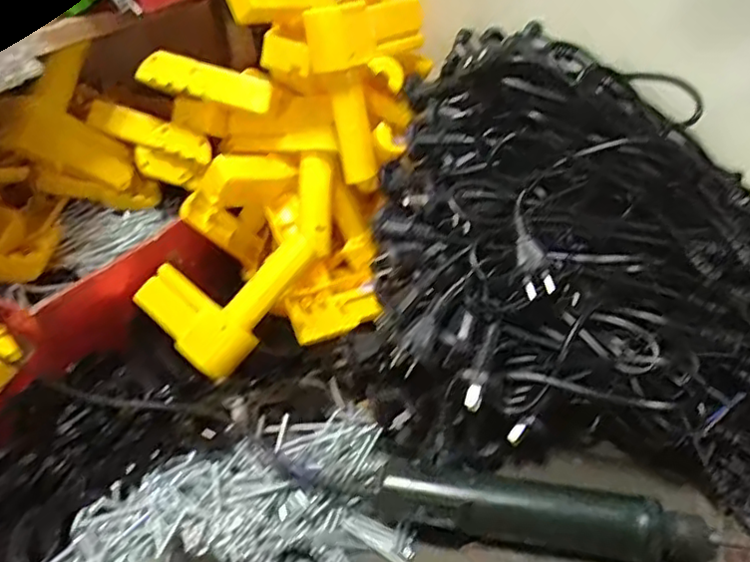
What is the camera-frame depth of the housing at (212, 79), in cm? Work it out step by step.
Edges: (139, 64), (271, 100)
Real span parallel to the image plane ≈ 11.7 cm
Span in pixels = √((271 - 139)² + (100 - 64)²) = 137 px
Focal length ≈ 650 px
Depth = focal length · real span / span in pixels = 650 · 11.7 / 137 = 55.5 cm
